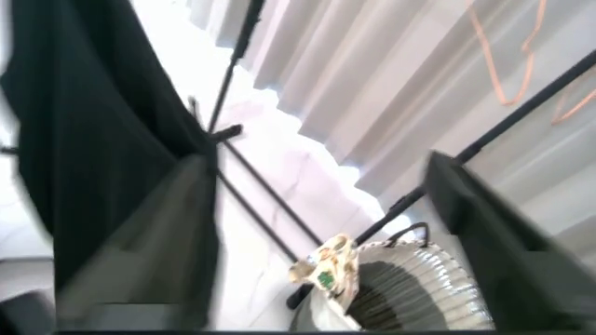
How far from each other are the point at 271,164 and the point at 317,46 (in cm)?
58.8

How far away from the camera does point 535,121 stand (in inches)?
40.33

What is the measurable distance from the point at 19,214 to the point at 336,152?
1.245 metres

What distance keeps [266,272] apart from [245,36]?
2.629 ft

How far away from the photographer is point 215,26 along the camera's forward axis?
169.8 cm

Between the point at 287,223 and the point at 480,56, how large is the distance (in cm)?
94.5

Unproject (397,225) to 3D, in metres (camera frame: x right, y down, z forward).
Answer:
(0.490, 0.279, 1.468)

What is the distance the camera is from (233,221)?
113.6cm

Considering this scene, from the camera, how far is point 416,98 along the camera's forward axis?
1232 mm

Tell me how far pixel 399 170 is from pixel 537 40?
67.7 centimetres

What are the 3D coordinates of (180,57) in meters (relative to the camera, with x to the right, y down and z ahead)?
(-0.611, -0.584, 1.558)

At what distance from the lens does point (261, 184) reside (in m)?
1.295

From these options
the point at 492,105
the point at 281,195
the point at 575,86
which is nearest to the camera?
the point at 575,86

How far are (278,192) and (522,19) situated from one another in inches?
41.63

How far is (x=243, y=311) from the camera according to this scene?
960 mm

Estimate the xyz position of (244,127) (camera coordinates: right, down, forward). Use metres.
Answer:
(-0.256, -0.203, 1.463)

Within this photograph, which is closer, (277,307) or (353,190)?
(277,307)

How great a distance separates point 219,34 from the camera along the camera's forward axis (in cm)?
170.2

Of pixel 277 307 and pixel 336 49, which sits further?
pixel 336 49

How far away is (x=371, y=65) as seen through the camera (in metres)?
1.290

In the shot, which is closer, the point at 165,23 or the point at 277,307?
the point at 277,307

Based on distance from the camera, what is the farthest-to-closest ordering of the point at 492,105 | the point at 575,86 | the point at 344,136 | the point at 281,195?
the point at 344,136 > the point at 281,195 > the point at 492,105 > the point at 575,86

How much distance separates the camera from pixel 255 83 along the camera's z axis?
1.651 metres
